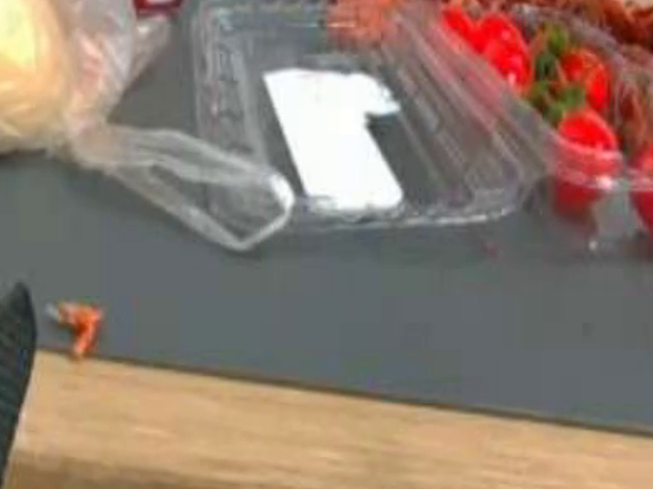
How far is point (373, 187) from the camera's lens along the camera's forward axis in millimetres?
287

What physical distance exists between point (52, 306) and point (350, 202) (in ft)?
0.329

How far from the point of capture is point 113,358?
0.197 metres

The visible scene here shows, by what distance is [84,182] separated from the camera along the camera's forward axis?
0.263 meters

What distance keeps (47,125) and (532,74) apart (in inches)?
8.54

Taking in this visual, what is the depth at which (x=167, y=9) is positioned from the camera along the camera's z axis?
435 mm

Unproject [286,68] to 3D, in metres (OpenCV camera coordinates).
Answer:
(-0.020, -0.062, 0.383)

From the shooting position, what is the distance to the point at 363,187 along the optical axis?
11.24 inches

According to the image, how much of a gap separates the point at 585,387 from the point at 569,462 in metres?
0.028

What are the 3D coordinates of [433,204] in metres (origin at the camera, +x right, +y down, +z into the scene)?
(0.036, -0.011, 0.280)

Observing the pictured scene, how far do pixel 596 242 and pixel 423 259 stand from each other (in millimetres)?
71

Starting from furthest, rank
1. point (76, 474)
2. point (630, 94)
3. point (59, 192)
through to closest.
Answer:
1. point (630, 94)
2. point (59, 192)
3. point (76, 474)

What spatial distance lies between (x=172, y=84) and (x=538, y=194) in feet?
0.519

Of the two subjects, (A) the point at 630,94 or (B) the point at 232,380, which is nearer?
(B) the point at 232,380

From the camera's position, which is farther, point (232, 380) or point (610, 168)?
point (610, 168)

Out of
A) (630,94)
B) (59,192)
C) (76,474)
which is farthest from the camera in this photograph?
(630,94)

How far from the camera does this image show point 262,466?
0.580 feet

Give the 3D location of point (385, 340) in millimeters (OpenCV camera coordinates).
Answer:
(15, 19, 221)

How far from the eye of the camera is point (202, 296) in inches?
8.81

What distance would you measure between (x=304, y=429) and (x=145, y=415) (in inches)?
1.42

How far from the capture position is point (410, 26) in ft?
1.351

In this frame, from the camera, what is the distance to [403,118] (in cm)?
34.7

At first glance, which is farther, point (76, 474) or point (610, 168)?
point (610, 168)
